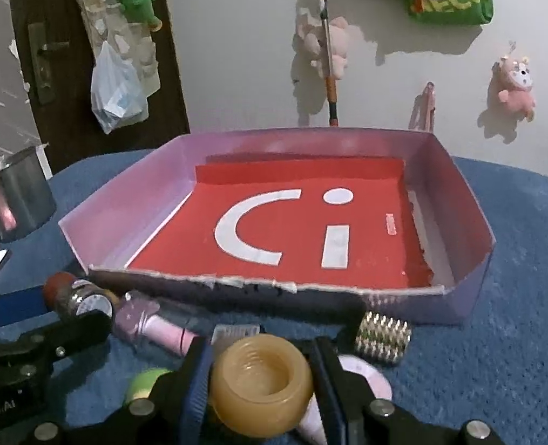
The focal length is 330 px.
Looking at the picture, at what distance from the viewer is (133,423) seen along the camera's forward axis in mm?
61

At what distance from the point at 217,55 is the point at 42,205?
1140 mm

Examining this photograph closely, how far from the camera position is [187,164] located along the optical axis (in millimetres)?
430

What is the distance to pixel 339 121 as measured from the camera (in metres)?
1.320

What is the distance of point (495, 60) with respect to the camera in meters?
0.966

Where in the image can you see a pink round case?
(359, 368)

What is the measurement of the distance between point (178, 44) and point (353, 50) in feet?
2.513

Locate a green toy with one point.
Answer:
[146,384]

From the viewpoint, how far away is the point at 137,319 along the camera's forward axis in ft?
0.673

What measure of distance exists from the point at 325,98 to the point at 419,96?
0.386m

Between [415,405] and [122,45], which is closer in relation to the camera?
[415,405]

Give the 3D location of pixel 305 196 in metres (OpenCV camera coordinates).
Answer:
(0.035, -0.030, 0.369)

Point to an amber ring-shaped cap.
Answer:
(262,387)

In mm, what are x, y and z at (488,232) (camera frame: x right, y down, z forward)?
(125, 2, 164)

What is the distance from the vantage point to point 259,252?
0.286m

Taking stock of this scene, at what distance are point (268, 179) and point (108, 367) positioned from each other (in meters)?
0.280

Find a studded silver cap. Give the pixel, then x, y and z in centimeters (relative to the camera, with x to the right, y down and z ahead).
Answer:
[384, 336], at (6.3, 6.2, 17.1)

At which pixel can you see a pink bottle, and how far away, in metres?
(157, 330), 0.199 metres

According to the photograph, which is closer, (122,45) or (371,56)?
(122,45)

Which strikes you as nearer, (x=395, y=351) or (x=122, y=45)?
(x=395, y=351)

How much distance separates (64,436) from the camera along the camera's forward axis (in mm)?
54

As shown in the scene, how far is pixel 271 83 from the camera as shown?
1.317 m
